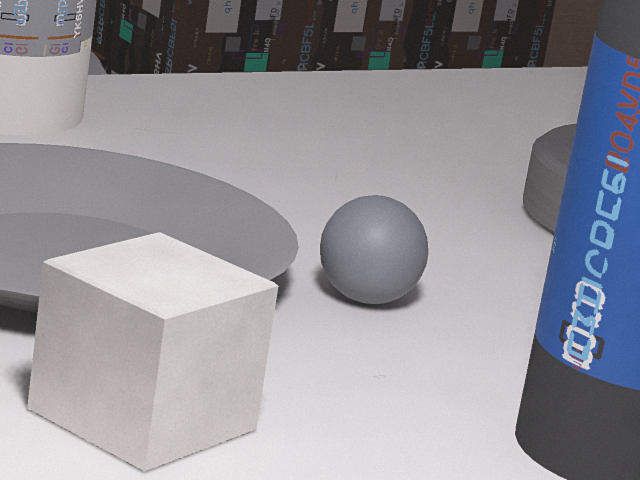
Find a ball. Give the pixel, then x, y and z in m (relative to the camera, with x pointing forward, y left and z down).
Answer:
[374,249], at (0.775, -0.022, 0.004)

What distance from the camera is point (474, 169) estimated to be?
100.8cm

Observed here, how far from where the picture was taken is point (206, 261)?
2.163 ft

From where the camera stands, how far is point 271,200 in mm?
910

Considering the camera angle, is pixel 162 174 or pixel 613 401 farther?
pixel 162 174

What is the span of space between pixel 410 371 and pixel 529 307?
104 mm

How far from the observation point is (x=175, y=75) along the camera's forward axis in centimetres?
109.5

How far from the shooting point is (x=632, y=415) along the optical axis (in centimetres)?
65.4

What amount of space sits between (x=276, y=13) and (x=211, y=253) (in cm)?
189.6

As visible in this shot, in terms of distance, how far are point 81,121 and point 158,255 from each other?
0.34 meters

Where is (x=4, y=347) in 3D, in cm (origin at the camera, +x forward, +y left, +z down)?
(70.4, 11.5, 3.9)

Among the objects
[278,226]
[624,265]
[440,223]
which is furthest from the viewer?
[440,223]

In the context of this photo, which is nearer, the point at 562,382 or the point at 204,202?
the point at 562,382

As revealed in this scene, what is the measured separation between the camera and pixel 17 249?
78.8 centimetres

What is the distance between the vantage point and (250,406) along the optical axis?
2.169 feet

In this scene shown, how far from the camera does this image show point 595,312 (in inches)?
25.62

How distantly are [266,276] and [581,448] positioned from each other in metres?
0.15

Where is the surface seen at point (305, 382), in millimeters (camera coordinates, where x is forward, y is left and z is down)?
(715, 5, 53)
